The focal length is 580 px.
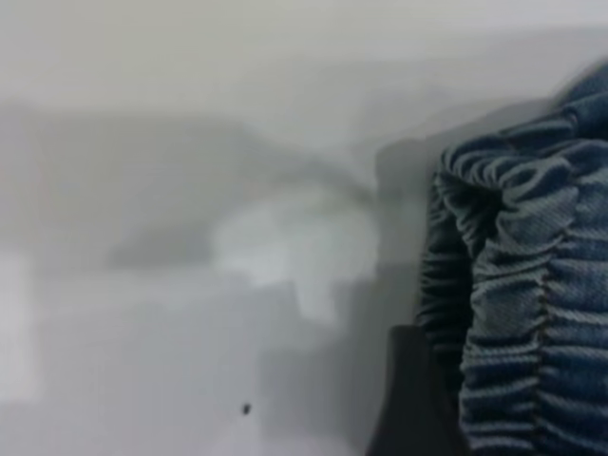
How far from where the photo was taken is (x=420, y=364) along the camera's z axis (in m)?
0.106

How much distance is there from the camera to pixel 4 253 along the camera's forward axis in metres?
0.137

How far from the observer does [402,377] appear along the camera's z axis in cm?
10.2

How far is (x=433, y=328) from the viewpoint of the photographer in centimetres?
16.4

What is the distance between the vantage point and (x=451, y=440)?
83 millimetres

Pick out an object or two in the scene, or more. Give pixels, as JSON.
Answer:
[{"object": "waistband", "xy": [533, 305]}]

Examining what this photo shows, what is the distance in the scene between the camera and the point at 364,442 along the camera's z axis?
158 millimetres
